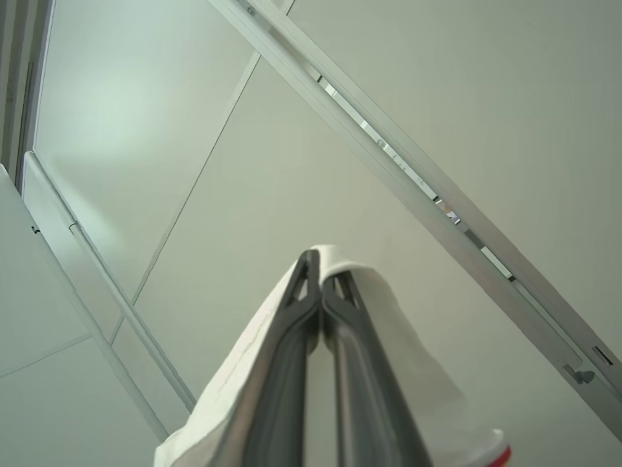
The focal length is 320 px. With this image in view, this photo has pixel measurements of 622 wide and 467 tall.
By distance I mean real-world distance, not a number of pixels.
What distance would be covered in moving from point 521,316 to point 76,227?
120.3cm

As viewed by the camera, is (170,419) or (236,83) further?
(170,419)

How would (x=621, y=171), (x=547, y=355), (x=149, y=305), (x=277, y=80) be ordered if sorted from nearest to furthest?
1. (x=621, y=171)
2. (x=547, y=355)
3. (x=277, y=80)
4. (x=149, y=305)

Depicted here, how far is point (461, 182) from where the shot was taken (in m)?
0.474

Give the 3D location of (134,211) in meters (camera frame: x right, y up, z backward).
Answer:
(-0.477, 0.060, -0.858)

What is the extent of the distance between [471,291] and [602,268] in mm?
166

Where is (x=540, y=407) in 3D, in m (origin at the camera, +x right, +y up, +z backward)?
(0.351, -0.266, -0.480)

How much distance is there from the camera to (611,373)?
0.429 m

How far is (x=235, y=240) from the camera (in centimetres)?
71.5

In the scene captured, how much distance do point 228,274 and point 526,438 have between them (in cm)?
63.5

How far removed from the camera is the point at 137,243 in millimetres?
878

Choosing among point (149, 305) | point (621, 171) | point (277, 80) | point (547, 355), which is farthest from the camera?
point (149, 305)

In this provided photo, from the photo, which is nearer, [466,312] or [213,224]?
[466,312]

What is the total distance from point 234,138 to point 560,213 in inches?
22.50

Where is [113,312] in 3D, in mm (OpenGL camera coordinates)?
(-615, -245, -982)

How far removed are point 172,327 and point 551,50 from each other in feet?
3.174

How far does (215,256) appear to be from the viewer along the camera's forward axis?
752mm

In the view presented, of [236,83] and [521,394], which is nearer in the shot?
[521,394]

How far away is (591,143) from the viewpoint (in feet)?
1.269

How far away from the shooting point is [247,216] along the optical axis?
685 mm

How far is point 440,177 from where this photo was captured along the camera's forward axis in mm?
485

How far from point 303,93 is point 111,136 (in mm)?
593

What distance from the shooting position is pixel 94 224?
967 mm
